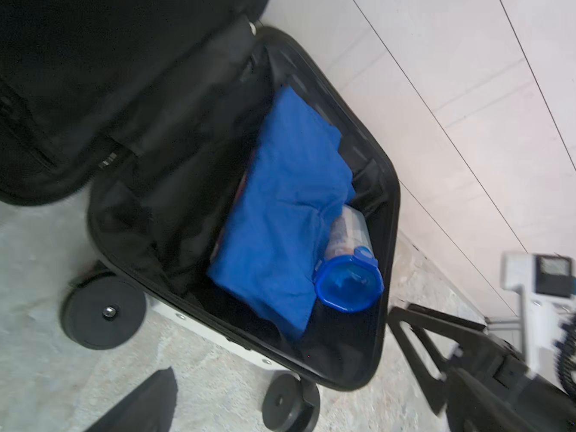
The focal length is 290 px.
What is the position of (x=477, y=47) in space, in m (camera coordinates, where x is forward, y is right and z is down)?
(0.375, 0.260, -0.214)

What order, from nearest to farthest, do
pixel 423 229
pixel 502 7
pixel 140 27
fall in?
1. pixel 140 27
2. pixel 502 7
3. pixel 423 229

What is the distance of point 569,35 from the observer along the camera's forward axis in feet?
1.07

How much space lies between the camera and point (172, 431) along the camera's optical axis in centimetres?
29.8

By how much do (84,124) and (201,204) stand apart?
0.494 feet

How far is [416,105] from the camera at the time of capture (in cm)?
46.9

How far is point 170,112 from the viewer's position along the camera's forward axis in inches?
10.87

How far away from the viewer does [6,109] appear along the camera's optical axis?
0.601 feet

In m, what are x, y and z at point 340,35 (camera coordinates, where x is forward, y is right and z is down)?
(0.430, 0.081, -0.253)

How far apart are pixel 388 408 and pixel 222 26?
58.3cm

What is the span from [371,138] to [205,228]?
316mm

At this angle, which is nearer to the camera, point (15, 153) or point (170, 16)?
point (15, 153)

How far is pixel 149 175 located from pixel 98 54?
113mm

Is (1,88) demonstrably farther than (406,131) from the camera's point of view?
No

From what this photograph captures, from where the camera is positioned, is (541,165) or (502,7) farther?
(541,165)

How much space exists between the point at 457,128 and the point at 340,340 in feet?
1.25

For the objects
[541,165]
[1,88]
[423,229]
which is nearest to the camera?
[1,88]

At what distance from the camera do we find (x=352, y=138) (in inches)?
19.48

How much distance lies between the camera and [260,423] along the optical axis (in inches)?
13.90

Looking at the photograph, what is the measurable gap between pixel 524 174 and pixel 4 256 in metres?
0.71

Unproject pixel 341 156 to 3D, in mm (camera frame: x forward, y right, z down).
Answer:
(497, 95, -95)

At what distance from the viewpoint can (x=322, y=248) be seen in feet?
1.27

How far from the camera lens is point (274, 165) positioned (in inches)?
14.54
